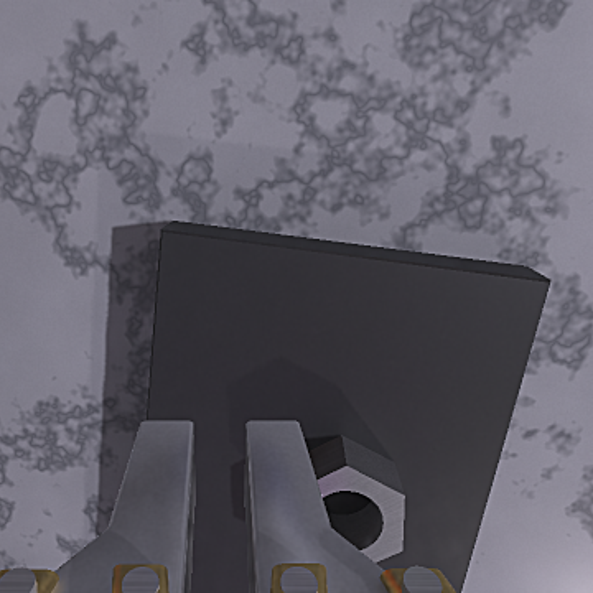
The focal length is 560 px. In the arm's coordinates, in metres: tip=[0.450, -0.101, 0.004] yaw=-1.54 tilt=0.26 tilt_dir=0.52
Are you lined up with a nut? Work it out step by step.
Nut: pixel (371, 480)
Going straight down, the gripper lands at: (255, 301)
Error right in the picture ~ 0.041 m
Error up in the picture ~ -0.054 m
Picture right, in the arm's axes = (cos(yaw), sin(yaw)) = (cos(-1.54), sin(-1.54)) = (0.031, -1.000)
Picture up, in the arm's axes = (-sin(yaw), cos(yaw)) = (1.000, 0.031)
Move = error right * picture right + error up * picture up = 0.041 * (0.031, -1.000) + (-0.054) * (1.000, 0.031) = (-0.053, -0.043) m
Goal = tip + move = (0.450, -0.101) + (-0.053, -0.043) = (0.397, -0.144) m
Length of the move = sqrt((-0.053)**2 + (-0.043)**2) = 0.068 m
Lined up (within 0.02 m)? 0.068 >= 0.02, so no
